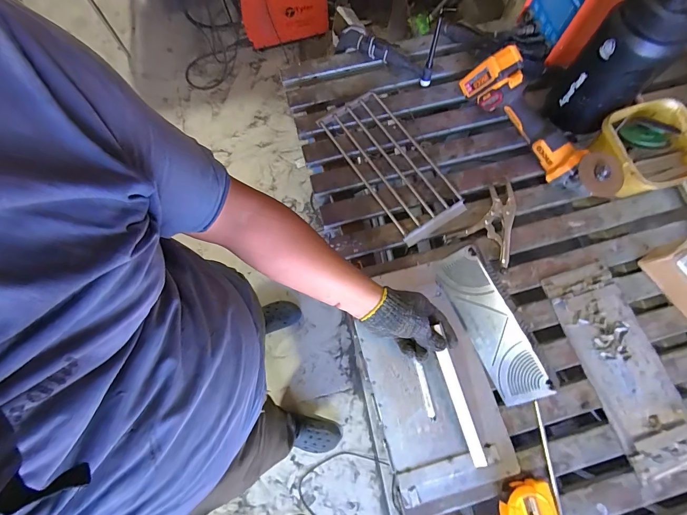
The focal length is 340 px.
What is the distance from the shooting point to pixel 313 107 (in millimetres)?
778

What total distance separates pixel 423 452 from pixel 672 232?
0.66 meters

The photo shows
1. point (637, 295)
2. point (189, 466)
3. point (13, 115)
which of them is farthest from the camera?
point (637, 295)

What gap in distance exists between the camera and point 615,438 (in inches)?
22.39

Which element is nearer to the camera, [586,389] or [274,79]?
[586,389]

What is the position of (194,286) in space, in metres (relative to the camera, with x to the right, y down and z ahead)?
(-0.177, 0.034, 0.398)

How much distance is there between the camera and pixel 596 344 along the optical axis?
609mm

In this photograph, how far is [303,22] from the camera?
169.7cm

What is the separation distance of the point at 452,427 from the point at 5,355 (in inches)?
23.17

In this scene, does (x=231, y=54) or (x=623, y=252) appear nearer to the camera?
(x=623, y=252)

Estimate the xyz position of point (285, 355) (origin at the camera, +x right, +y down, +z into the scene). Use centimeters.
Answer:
(-24.7, 42.1, 145.0)

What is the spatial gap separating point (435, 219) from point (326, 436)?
3.337 feet

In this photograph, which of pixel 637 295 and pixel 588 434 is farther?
pixel 637 295

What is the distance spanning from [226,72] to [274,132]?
51.9cm

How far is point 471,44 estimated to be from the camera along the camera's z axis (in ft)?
2.64

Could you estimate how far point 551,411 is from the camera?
0.58m

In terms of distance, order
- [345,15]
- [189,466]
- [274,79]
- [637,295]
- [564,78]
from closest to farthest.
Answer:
[189,466], [637,295], [564,78], [345,15], [274,79]

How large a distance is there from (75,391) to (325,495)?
131.3 centimetres

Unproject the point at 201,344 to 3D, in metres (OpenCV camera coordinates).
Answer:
(-0.152, 0.093, 0.361)

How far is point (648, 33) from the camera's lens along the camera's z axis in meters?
0.52

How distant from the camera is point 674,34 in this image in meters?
0.52

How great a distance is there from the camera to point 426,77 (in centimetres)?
78.1

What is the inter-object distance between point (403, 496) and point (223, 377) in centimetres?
39.3
